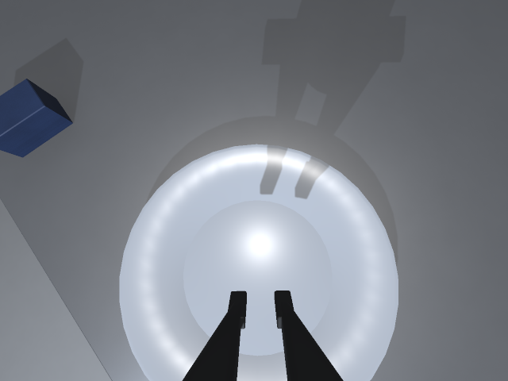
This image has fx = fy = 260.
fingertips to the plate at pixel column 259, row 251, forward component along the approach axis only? Approx. 2.2 in.
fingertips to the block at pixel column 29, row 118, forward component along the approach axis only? Approx. 3.0 in.
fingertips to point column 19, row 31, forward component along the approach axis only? Approx. 6.1 in.
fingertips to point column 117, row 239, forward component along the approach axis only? Approx. 2.6 in.
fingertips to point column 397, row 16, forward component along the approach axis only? Approx. 6.0 in.
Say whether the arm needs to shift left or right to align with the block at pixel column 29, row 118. I'd say left.
